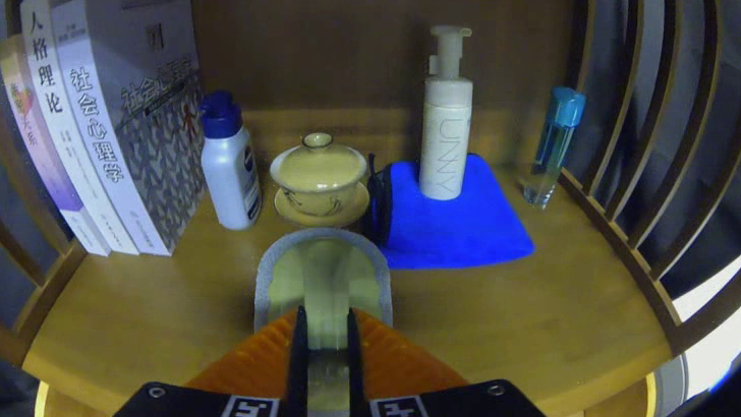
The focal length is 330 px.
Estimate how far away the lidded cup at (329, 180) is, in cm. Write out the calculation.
Actual size ≈ 7.9 cm
Edge pixels: (271, 180), (367, 180)
Apparent size = 367 - 271 = 96 px
Depth = focal length * actual size / apparent size = 330 * 7.9 / 96 = 27.2 cm
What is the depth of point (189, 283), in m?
0.240
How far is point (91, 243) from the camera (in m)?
0.249
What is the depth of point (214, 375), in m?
0.078
